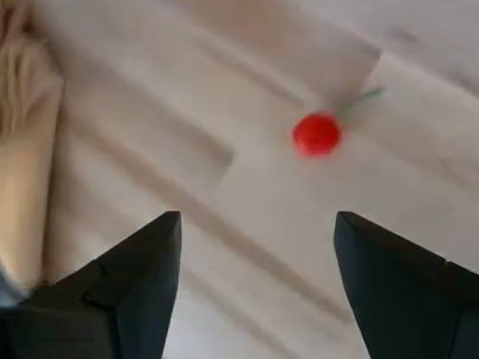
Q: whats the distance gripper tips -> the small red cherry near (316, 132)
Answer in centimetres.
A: My estimate: 10.6 centimetres.
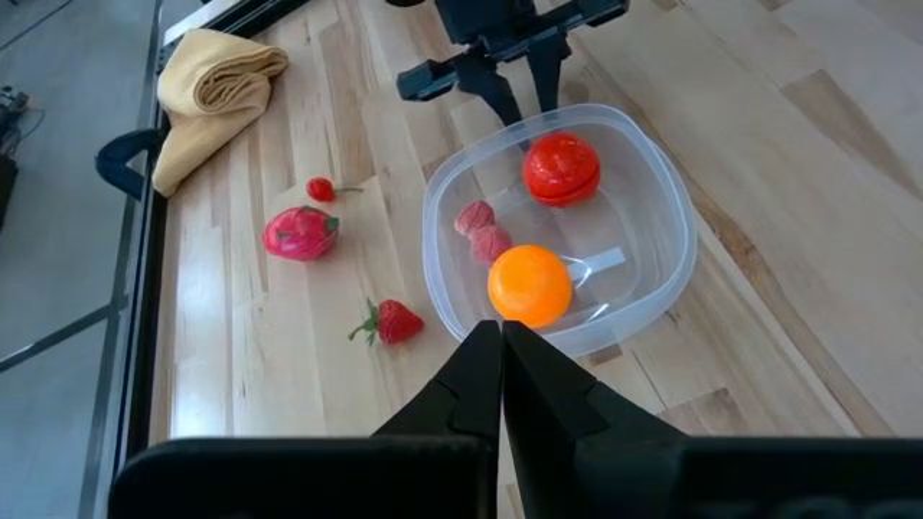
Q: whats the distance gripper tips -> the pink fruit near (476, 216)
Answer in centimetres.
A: My estimate: 26.0 centimetres.
